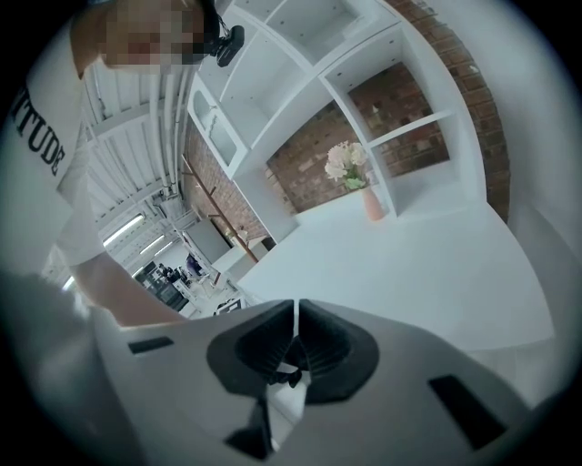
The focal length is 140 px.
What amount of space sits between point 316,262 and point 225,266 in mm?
1250

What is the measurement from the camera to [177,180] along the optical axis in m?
2.243

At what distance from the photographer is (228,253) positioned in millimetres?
2058

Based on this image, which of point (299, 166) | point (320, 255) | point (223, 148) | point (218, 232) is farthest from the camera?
point (218, 232)

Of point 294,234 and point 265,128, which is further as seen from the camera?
point 294,234

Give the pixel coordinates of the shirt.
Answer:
(35, 146)

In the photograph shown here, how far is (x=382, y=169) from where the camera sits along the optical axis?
375mm

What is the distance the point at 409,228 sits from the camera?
336mm

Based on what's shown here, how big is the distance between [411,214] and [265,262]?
71.1cm

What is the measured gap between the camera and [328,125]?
22.75 inches

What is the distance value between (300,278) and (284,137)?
67.9 centimetres

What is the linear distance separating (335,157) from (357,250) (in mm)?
303

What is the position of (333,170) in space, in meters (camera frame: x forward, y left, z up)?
(0.397, -0.119, 0.193)

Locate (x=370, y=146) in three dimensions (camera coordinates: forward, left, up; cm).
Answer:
(31.7, -20.9, 23.8)

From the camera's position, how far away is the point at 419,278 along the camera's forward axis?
0.214 m

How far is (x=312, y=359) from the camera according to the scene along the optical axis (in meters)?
0.074

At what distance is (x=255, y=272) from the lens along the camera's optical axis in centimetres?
72.0

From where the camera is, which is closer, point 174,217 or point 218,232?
point 218,232
